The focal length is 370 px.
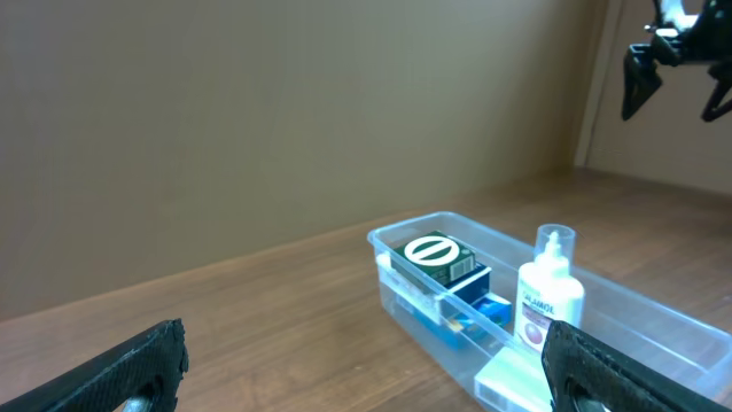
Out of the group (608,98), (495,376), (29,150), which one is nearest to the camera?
(495,376)

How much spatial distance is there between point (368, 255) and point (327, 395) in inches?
11.20

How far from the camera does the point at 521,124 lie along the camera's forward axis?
89.5cm

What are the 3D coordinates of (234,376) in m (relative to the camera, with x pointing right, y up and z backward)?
(-0.135, -0.176, -0.380)

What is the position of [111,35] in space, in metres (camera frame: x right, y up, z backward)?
(-0.322, 0.216, -0.468)

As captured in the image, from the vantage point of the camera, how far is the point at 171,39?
0.50 meters

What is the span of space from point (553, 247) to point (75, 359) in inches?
20.65

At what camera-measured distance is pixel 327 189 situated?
688 millimetres

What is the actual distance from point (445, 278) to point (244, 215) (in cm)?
38.4

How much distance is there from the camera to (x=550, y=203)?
778 millimetres

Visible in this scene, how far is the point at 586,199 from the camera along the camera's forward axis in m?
0.79

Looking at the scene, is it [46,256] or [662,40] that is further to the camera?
[46,256]

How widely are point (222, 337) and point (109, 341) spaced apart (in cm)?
14.1

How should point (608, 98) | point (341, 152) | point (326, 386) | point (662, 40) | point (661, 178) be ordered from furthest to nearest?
point (608, 98)
point (661, 178)
point (341, 152)
point (662, 40)
point (326, 386)

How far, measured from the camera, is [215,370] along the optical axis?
39.2 cm

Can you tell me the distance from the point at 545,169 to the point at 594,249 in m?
0.46

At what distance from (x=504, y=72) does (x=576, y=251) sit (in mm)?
437

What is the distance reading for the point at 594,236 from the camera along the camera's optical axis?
2.030 feet

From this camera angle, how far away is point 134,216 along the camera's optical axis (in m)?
0.54

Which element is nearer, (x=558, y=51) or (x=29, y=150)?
(x=29, y=150)

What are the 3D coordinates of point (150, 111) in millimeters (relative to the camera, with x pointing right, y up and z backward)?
(-299, 131, -515)

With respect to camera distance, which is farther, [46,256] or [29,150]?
[46,256]

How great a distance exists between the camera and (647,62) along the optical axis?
1.437 ft
